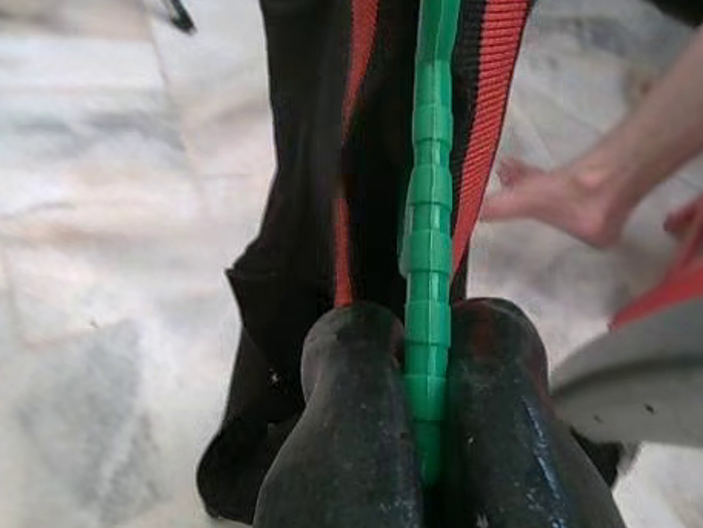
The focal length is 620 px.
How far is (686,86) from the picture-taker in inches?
29.29

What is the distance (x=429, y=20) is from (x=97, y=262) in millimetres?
831

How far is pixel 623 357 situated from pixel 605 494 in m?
0.37

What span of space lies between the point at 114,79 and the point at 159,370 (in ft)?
1.62

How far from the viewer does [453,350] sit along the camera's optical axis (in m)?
0.08

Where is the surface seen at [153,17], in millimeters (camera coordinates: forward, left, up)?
(1077, 335, 416)

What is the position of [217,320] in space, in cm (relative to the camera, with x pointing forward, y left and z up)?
(83.2, 17.9, -7.9)

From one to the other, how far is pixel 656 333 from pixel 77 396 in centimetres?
64.9

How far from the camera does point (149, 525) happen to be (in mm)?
686

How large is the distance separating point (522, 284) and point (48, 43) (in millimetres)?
844

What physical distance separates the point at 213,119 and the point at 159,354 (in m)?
0.40

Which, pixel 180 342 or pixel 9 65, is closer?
pixel 180 342

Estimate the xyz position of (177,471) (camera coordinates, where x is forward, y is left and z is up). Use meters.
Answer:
(0.722, 0.206, -0.248)

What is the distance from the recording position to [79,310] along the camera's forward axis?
0.80 meters

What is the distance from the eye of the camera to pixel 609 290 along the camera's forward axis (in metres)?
1.01

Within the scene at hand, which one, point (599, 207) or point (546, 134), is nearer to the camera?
point (599, 207)

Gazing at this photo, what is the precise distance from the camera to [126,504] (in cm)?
69.2

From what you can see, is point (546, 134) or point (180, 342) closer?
point (180, 342)

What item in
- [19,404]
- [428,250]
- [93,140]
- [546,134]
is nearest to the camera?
[428,250]

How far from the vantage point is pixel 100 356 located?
2.545 feet

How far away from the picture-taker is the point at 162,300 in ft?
2.72

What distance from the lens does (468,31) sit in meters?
0.09

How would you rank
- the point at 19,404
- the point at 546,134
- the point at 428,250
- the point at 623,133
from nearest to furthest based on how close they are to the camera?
the point at 428,250 < the point at 19,404 < the point at 623,133 < the point at 546,134
